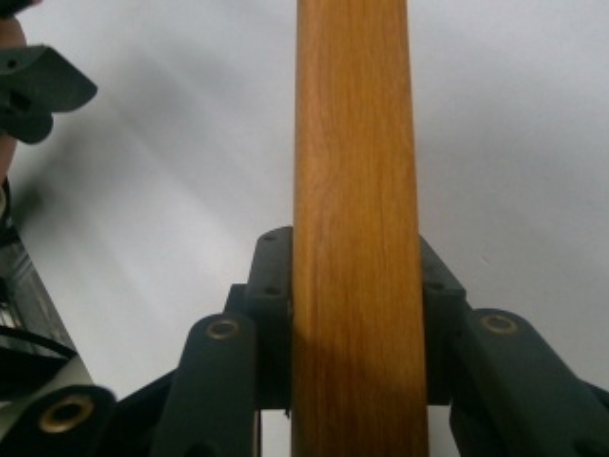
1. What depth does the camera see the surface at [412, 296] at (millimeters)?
74 mm
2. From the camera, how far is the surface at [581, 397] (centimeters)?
5.4 cm
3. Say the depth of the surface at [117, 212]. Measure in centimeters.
25.6 cm
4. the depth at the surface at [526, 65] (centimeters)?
17.6 cm
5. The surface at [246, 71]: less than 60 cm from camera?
yes
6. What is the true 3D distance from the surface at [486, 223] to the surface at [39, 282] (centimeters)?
144.5 cm
